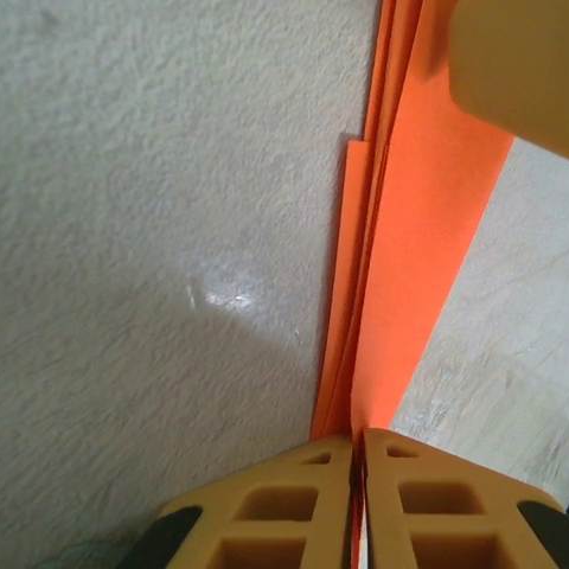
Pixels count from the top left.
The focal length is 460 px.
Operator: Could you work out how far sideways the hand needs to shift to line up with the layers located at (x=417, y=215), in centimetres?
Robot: Right by 1.1cm.
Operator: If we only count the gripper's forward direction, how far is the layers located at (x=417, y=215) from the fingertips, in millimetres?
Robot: 13mm.
